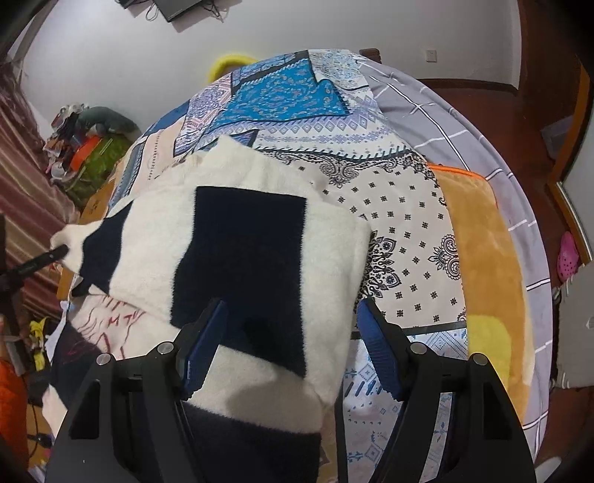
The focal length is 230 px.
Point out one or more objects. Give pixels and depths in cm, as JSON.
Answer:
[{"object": "grey checked sheet", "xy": [445, 111], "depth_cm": 27.4}, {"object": "sweater", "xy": [237, 260], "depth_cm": 17.2}, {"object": "quilt", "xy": [401, 207], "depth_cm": 21.7}, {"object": "orange blanket", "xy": [482, 260], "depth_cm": 16.9}]

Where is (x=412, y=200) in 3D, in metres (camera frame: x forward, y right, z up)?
(0.215, 0.130, 0.049)

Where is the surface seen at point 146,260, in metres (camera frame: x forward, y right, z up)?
(0.179, -0.130, -0.012)

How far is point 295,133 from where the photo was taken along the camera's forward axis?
30.8 centimetres

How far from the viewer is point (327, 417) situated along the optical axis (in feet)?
0.46

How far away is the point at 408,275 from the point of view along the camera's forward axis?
19.5 cm

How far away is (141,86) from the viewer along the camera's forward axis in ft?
3.32

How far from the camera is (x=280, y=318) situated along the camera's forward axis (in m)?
0.15

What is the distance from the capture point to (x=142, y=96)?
1080mm

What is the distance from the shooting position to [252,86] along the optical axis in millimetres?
465

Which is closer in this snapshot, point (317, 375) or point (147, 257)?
point (317, 375)

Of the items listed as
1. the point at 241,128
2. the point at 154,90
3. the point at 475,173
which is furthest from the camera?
the point at 154,90

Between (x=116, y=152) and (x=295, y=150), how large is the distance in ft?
5.66

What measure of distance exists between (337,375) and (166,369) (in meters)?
0.12

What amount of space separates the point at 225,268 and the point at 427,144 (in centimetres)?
32.7

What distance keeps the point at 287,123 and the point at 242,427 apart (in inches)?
15.03

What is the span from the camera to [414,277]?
0.19 metres

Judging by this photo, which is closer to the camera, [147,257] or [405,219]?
[147,257]
